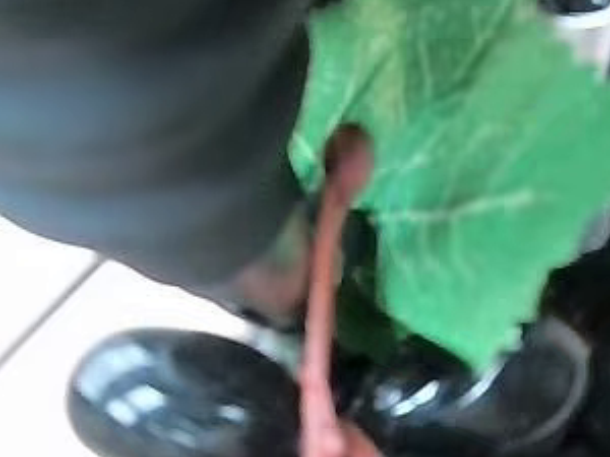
Input: How far is point (486, 228) from me, looking through this camera? Measure in cm.
Output: 8.5 cm
Input: How far is point (460, 236) from me, looking through this camera? Measure in cm.
Output: 8.6 cm
Input: I need the actual distance from point (173, 437) to point (486, 228), not the on-screen one. Measure in cm.
Output: 5.0 cm
Input: what is distance of point (188, 244) to the camera
Measure in cm.
Output: 6.8 cm
